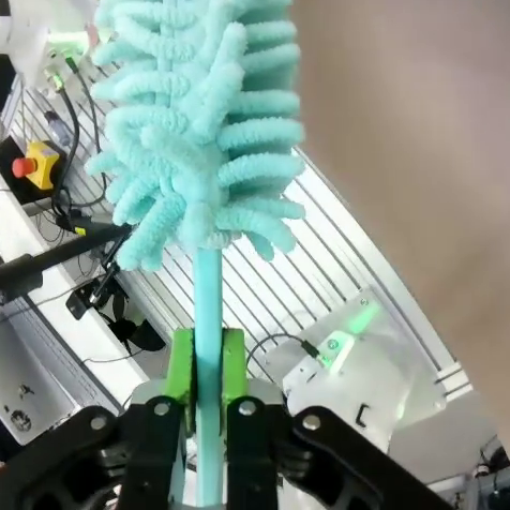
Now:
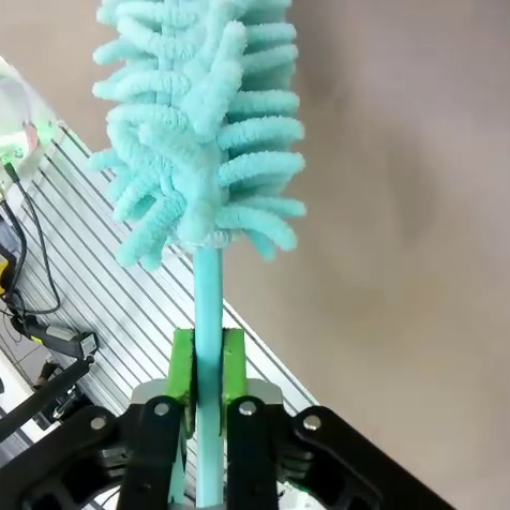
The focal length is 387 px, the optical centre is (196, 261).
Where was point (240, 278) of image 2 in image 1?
hidden
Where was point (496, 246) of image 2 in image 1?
[486, 49]
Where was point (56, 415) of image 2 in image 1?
[93, 299]
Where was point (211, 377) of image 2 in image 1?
moved
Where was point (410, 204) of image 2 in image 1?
[409, 16]
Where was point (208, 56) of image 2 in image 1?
moved
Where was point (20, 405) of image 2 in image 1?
[63, 245]
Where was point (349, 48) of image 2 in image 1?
out of view
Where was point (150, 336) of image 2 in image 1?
hidden
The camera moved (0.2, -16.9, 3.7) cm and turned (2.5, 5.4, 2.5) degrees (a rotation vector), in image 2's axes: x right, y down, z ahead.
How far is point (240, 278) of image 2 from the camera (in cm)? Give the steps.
Match in image 1: hidden, so can't triangulate
Estimated depth ≈ 32.4 cm
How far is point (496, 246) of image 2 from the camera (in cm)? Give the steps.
Match in image 1: (486, 49)
Lens distortion: too large to triangulate
Estimated depth ≈ 21.6 cm
